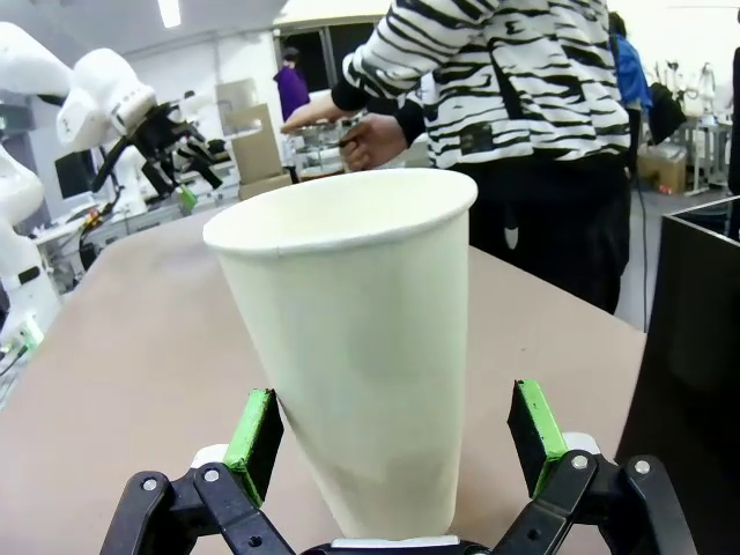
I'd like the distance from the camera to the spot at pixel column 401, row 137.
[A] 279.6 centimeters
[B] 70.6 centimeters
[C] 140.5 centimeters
[B] 70.6 centimeters
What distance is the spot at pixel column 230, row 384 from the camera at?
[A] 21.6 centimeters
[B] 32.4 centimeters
[B] 32.4 centimeters
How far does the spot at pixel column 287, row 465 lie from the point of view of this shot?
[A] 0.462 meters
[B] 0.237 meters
[B] 0.237 meters
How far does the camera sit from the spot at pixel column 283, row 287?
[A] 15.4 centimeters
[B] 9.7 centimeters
[B] 9.7 centimeters
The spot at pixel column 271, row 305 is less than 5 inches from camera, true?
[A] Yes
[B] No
[A] Yes
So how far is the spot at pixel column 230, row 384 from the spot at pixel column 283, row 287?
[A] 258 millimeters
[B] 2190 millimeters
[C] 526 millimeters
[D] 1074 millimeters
[A] 258 millimeters
